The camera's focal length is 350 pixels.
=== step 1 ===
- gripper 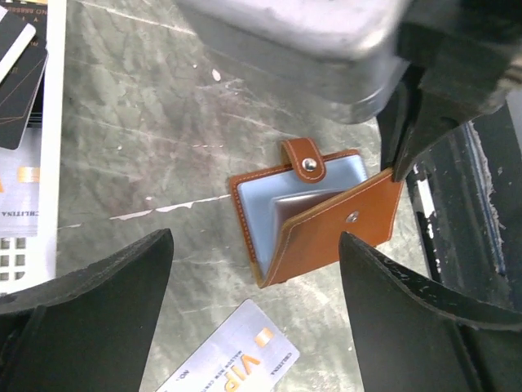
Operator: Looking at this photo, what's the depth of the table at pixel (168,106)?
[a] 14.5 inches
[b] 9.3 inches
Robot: b
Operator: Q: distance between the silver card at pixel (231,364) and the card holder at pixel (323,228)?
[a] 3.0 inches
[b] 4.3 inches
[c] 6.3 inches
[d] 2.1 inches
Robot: b
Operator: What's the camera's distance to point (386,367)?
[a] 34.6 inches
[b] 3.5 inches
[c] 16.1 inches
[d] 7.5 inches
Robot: b
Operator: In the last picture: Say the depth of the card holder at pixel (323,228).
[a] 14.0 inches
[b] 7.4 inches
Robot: b
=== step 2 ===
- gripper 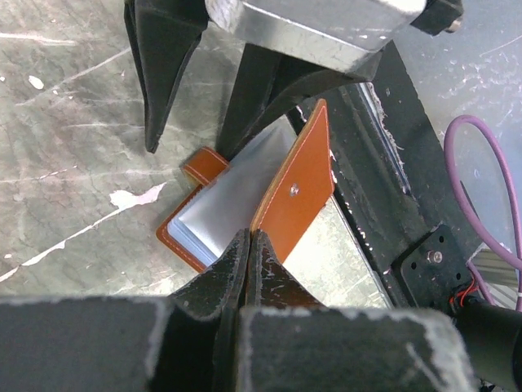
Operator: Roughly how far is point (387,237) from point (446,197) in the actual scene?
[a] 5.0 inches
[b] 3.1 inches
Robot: b
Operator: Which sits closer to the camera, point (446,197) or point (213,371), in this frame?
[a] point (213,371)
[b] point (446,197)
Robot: a
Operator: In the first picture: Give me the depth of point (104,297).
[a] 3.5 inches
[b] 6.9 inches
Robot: a
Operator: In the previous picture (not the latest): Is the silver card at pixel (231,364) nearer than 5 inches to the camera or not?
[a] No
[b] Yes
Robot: a
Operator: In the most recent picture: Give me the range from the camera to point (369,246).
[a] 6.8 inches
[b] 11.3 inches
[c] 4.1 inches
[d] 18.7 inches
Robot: b
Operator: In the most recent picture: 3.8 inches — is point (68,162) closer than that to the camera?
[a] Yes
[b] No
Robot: b
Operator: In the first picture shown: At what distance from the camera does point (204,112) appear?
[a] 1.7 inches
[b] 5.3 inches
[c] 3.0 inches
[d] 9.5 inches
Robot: d
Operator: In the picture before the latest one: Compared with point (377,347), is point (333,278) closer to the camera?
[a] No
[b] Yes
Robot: a
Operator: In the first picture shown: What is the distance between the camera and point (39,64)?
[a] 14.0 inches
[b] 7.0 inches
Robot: b
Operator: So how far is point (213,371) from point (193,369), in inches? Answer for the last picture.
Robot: 0.3 inches
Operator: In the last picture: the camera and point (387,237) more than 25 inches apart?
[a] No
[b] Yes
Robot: a
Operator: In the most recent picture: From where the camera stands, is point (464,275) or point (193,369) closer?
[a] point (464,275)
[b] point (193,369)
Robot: b
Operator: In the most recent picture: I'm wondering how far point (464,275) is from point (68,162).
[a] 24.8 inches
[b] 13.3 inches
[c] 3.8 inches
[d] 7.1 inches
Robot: b
